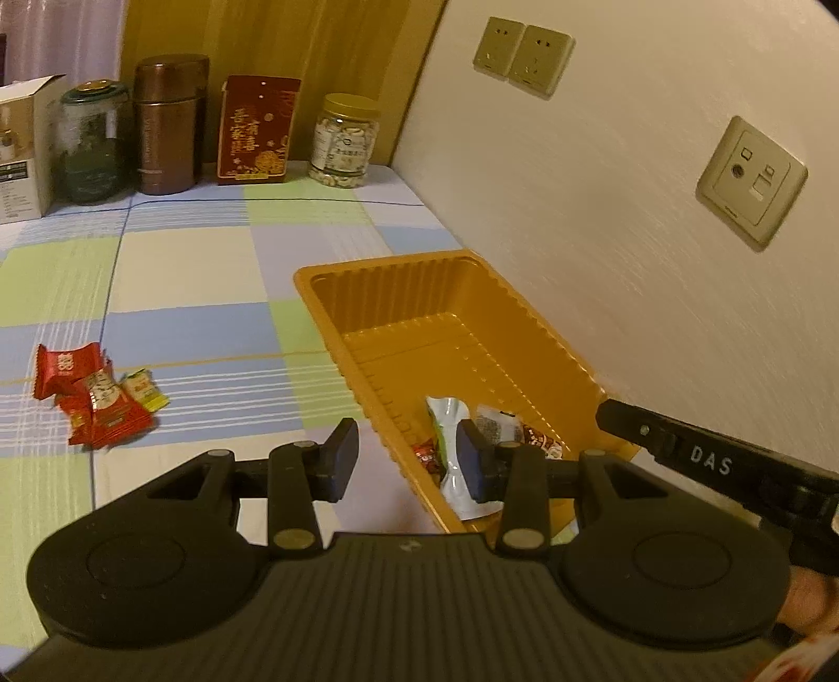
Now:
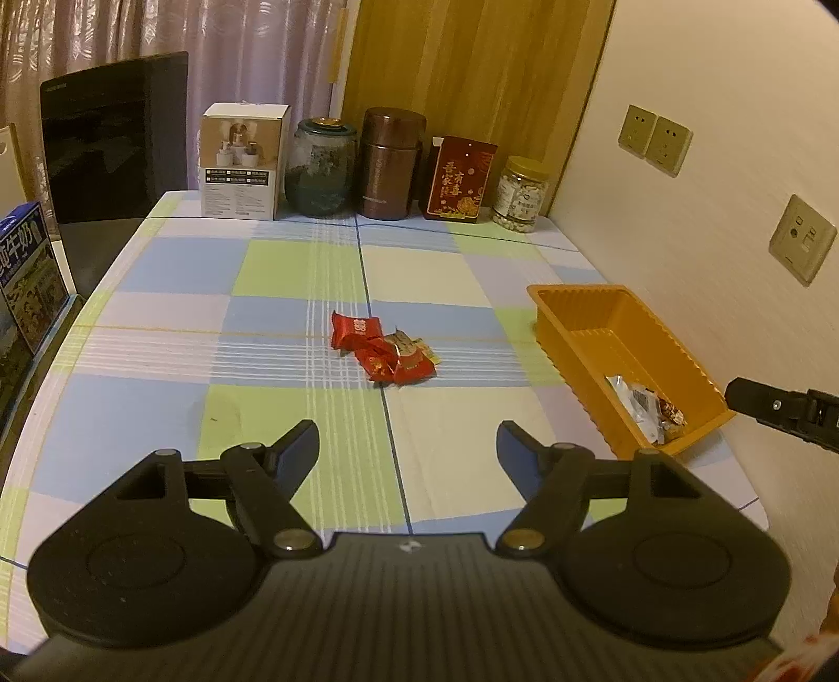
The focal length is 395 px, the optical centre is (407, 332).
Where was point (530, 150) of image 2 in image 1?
[362, 84]
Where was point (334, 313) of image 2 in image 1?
[42, 348]
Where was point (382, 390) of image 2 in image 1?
[91, 454]
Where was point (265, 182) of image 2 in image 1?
[26, 174]
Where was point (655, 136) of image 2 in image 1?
[522, 50]
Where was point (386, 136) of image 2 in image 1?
[159, 90]
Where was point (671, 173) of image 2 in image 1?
[544, 95]
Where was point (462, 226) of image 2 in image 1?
[263, 188]
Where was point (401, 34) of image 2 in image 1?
out of view
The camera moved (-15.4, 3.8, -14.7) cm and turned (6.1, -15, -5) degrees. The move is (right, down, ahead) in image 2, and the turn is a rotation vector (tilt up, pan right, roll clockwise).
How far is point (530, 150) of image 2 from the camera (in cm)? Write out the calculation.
Match in image 1: (362, 84)
Lens distortion: too large to triangulate
Estimated depth ~ 75.2 cm
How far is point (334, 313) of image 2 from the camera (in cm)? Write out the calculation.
Match in image 1: (42, 348)
Lens distortion: too large to triangulate
Estimated depth ~ 42.9 cm
